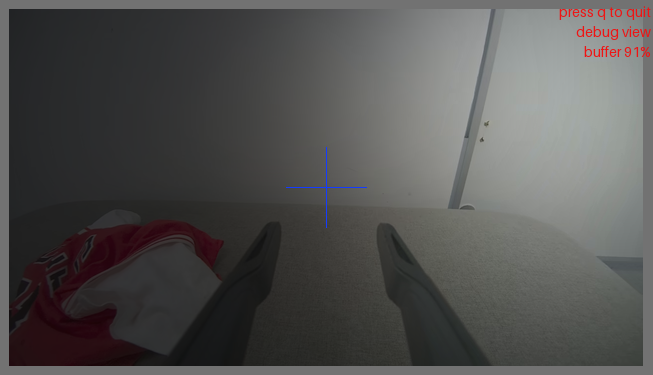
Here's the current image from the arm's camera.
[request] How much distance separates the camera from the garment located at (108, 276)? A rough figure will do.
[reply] 212 mm.
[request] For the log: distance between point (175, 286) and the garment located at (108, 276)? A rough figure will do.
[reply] 64 mm.
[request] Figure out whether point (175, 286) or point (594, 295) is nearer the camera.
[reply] Point (175, 286).
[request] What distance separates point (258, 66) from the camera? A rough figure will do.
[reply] 507 mm.
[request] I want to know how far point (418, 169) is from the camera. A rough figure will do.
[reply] 574 mm.
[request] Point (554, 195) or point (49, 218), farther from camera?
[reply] Point (554, 195).
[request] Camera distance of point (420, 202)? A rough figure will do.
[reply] 606 mm.
